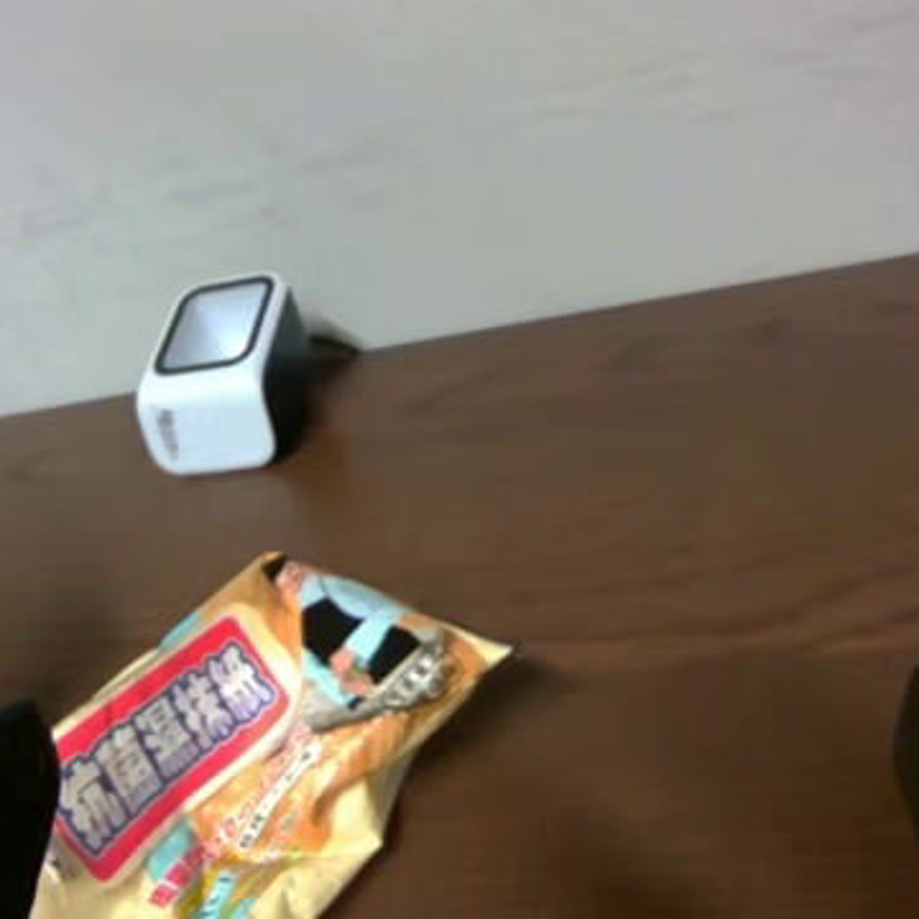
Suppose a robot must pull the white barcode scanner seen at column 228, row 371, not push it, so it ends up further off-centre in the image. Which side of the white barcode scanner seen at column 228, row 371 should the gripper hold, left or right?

Left.

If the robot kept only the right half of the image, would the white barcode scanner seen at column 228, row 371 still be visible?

No.

